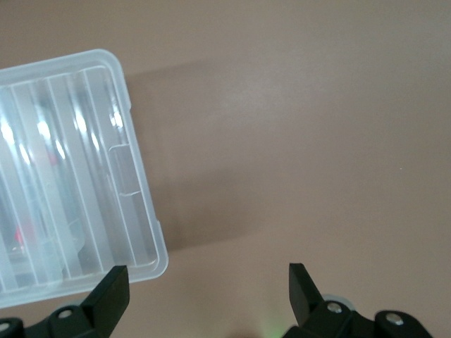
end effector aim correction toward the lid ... Left: 9.6 inches, then up: 0.5 inches.
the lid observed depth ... 18.5 inches.
